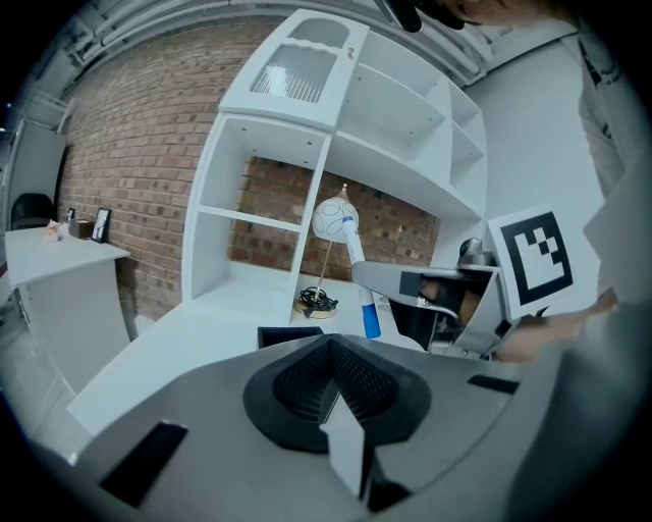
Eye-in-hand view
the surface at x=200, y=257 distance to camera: 338 mm
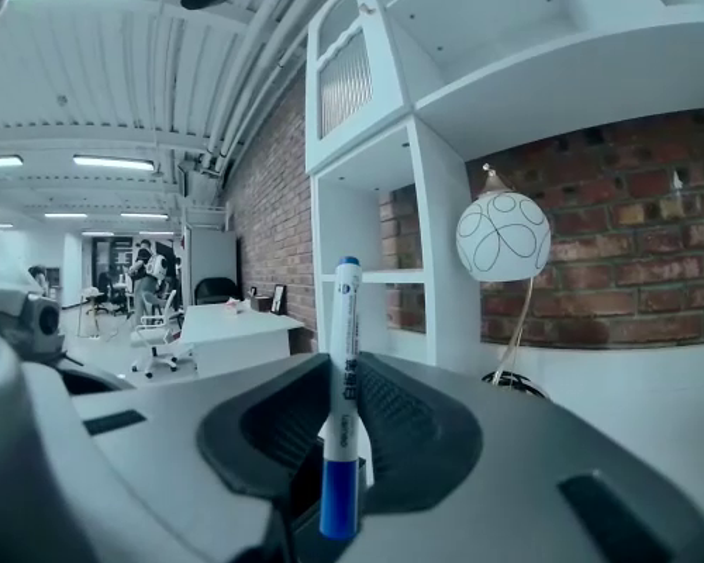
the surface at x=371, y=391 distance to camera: 102 mm
